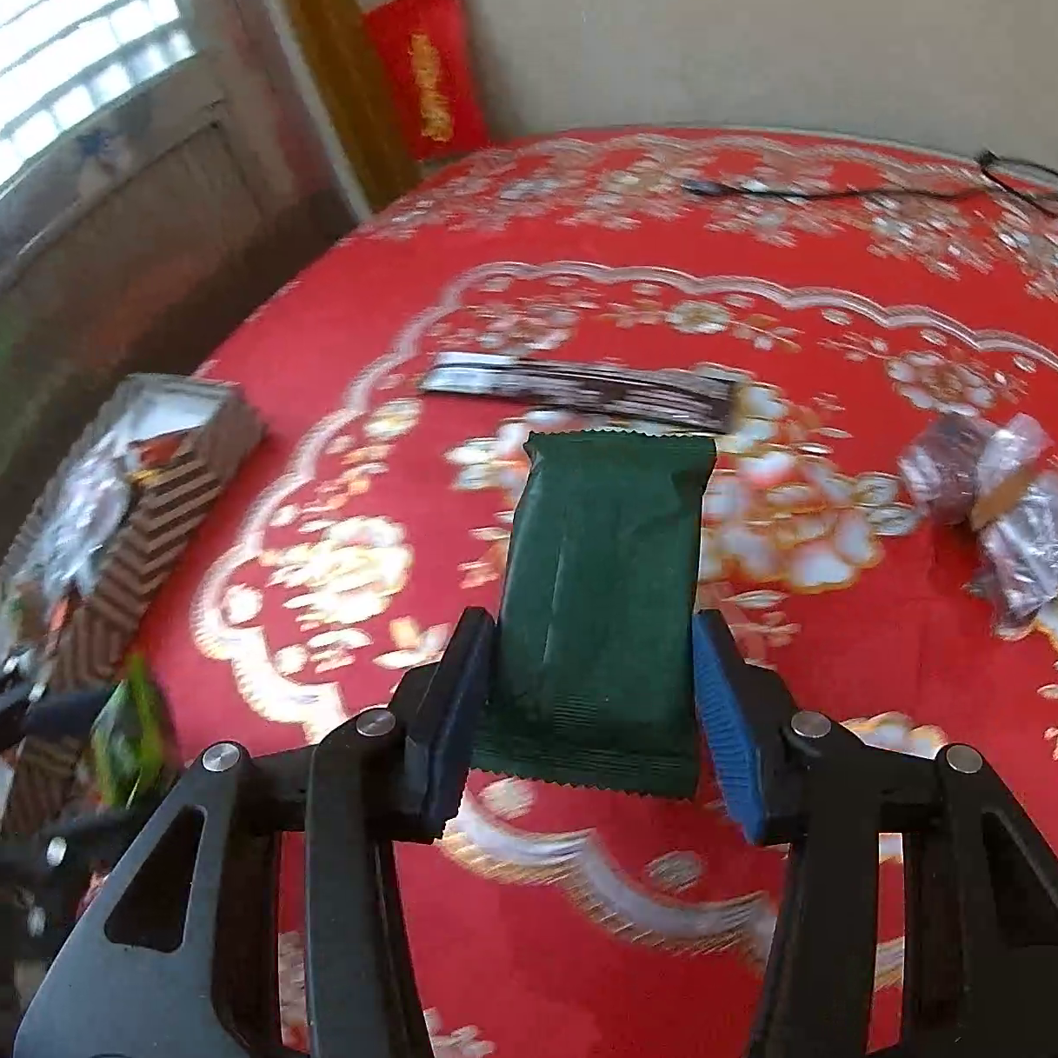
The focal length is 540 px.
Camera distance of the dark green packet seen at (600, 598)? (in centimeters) Around 12.0 centimeters.
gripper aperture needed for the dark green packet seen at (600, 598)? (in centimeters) Around 4.4 centimeters.
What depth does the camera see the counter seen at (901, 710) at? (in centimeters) Around 12.6 centimeters.
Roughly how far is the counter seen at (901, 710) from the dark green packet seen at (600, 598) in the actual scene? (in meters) Around 0.095 meters.
